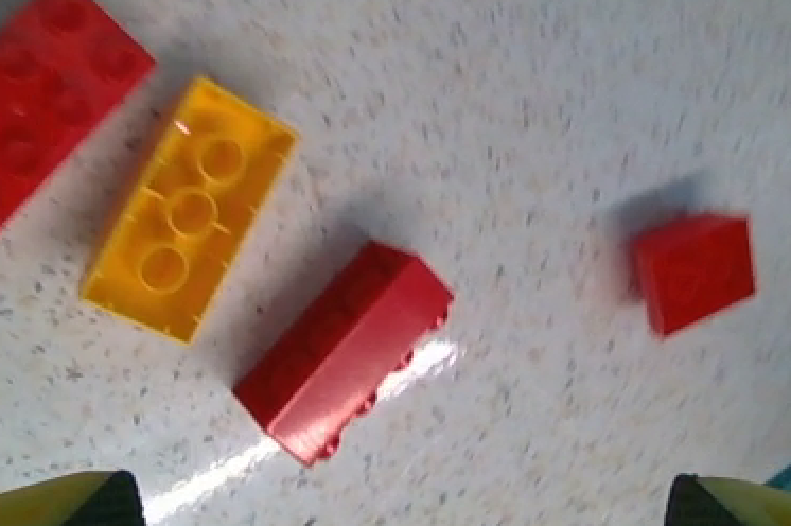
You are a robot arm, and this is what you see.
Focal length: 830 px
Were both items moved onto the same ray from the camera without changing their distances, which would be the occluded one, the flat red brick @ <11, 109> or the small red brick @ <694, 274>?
The small red brick
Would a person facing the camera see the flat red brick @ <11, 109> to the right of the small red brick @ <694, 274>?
Yes
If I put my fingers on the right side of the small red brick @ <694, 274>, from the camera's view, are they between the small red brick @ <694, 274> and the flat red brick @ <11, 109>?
No
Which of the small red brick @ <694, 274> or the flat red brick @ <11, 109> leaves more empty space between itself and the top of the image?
The small red brick
